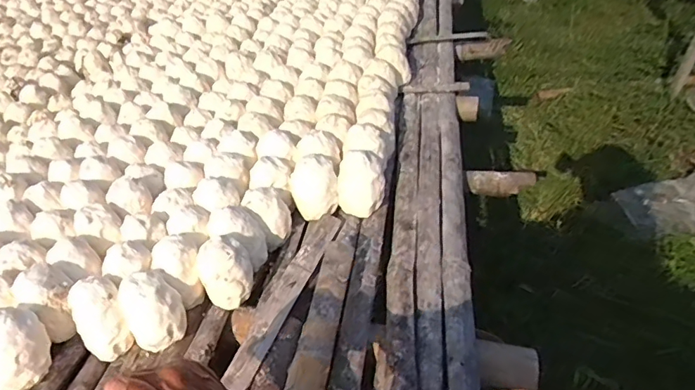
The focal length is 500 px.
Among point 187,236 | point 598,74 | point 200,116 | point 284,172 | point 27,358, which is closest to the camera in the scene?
point 27,358

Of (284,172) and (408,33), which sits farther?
(408,33)

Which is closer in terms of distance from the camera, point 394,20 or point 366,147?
point 366,147

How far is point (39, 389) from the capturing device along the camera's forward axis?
60.8 cm

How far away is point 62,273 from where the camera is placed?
2.248 feet

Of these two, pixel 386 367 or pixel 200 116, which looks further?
pixel 200 116

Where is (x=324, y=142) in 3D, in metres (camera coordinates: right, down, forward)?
(-0.044, -0.094, 0.904)

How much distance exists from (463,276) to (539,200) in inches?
46.46

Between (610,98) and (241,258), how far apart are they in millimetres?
1815

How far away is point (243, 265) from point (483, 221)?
43.58 inches

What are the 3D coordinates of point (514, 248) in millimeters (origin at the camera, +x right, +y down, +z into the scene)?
(477, 159, 1492)

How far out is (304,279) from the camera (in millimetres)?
754

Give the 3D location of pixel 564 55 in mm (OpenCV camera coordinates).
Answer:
(1007, -650, 2521)

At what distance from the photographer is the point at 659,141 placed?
1.87m

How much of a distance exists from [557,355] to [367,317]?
828 millimetres

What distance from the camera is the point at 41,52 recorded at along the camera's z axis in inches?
51.78

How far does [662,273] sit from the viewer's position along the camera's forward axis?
144.9 centimetres

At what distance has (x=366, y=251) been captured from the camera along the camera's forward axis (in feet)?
2.64

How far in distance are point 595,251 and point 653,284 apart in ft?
0.52

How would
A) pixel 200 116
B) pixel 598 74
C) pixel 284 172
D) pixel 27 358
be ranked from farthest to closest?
1. pixel 598 74
2. pixel 200 116
3. pixel 284 172
4. pixel 27 358

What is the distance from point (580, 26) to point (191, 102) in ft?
7.26

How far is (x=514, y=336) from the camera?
1369 mm

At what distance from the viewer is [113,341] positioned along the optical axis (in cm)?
65.5
